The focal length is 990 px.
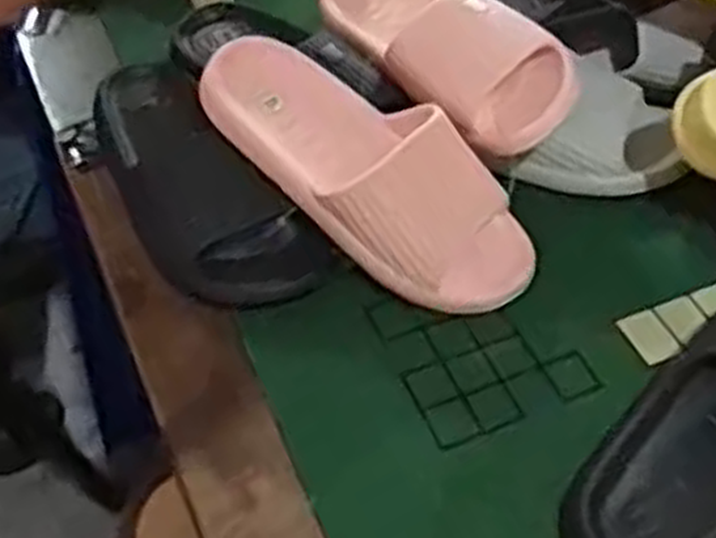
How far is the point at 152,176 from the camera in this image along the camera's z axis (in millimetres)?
710

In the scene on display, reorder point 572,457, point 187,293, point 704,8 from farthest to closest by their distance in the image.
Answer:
1. point 704,8
2. point 187,293
3. point 572,457

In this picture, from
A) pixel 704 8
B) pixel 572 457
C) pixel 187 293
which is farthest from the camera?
pixel 704 8

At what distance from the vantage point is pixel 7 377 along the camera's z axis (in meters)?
1.28

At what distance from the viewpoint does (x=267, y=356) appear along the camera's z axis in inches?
24.75

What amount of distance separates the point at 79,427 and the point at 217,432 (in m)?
0.74

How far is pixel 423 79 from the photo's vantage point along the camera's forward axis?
2.286 ft

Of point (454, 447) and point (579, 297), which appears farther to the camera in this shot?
point (579, 297)

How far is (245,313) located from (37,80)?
31.7 cm

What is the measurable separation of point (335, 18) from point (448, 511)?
15.89 inches

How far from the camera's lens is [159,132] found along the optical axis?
73.5cm

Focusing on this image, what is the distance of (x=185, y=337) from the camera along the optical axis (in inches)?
25.10

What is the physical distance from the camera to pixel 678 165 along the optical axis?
719mm

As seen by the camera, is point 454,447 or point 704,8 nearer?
point 454,447

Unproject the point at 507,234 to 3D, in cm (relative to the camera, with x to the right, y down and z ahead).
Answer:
(10.2, -2.4, 67.1)

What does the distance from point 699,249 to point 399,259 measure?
0.22m

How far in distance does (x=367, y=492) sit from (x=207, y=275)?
18.0 cm

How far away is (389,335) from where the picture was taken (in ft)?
2.11

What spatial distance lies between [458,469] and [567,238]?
0.20 metres

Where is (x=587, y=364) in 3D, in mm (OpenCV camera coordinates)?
(147, 60, 640)

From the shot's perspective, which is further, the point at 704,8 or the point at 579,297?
the point at 704,8

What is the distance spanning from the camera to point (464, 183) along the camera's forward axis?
0.66m

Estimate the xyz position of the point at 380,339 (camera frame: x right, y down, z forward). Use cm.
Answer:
(1.5, 4.4, 64.2)
